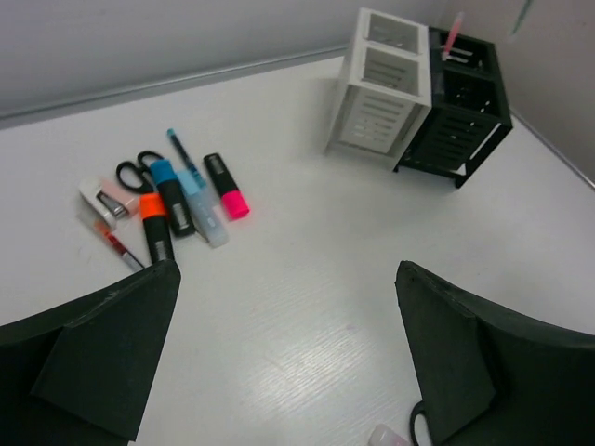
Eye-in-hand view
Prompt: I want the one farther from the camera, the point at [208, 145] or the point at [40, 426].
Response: the point at [208, 145]

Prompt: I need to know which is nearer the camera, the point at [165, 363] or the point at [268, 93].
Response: That would be the point at [165, 363].

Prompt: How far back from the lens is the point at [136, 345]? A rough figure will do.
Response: The point at [136, 345] sits about 11 centimeters away.

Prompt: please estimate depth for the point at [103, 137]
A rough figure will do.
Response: Depth: 49 centimeters.

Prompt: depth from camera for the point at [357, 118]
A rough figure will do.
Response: About 49 centimeters.

